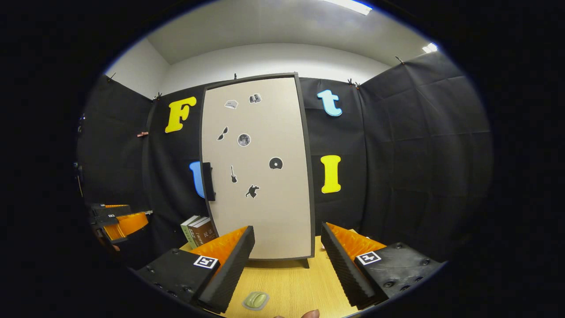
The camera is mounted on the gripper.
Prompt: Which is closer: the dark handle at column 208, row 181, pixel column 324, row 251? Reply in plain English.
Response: The nearer one is the dark handle at column 208, row 181.

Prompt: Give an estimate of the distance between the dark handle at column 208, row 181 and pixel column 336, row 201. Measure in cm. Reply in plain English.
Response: They're about 84.5 cm apart.

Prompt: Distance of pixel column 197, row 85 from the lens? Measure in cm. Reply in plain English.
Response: 82.9 cm.

